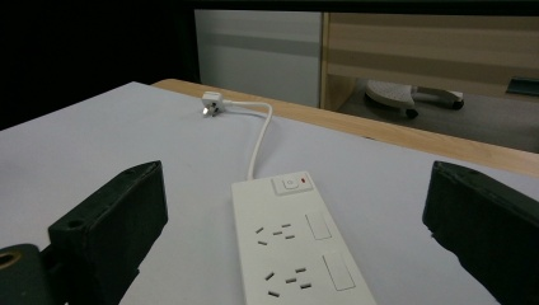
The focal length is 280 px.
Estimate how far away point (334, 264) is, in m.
0.203
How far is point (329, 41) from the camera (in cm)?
136.5
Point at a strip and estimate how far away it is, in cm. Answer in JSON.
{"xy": [299, 248], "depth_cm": 21.7}
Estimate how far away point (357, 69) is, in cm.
136.2
